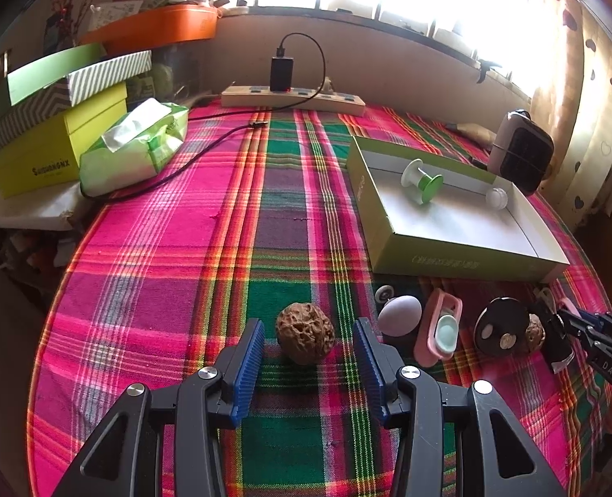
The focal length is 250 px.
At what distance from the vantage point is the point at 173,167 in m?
0.223

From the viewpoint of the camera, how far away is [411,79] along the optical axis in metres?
0.471

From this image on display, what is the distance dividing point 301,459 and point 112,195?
0.845 feet

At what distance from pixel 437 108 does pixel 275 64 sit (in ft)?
1.393

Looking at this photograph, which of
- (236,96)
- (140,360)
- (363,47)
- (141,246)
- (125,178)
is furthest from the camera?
(363,47)

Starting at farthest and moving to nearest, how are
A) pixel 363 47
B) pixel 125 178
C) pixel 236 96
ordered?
pixel 363 47 > pixel 236 96 > pixel 125 178

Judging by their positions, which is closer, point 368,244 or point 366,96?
point 368,244

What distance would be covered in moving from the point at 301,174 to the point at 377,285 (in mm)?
132

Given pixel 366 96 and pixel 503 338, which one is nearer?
pixel 503 338

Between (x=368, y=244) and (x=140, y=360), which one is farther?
(x=368, y=244)

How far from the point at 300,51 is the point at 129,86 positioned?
372 mm

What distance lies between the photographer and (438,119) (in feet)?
1.743

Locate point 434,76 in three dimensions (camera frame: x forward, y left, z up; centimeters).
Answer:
(45.6, -31.4, 43.1)

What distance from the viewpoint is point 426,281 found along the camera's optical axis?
161mm

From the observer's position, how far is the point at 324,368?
0.383ft

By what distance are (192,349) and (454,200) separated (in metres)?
0.279

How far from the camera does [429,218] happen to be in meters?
0.210

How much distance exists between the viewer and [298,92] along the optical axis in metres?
0.393

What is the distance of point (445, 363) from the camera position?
12.2cm

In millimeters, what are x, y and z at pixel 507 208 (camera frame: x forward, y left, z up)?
(262, -277, 60)

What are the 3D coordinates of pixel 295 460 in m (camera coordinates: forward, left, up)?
(0.083, 0.005, -0.095)

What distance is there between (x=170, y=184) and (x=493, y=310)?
0.899 feet

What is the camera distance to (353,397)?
0.351 feet
